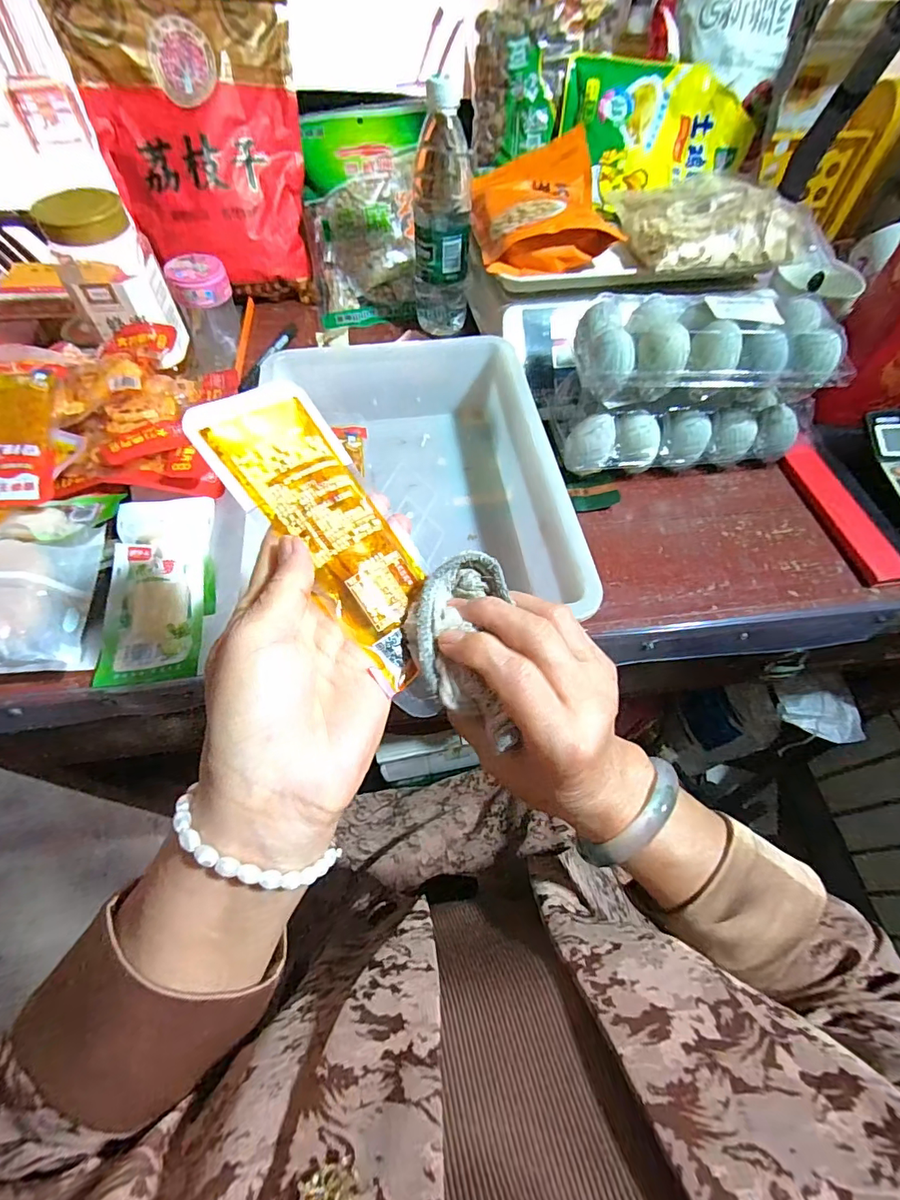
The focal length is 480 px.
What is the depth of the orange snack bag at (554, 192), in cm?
53.0
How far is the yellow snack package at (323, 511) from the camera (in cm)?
23.5
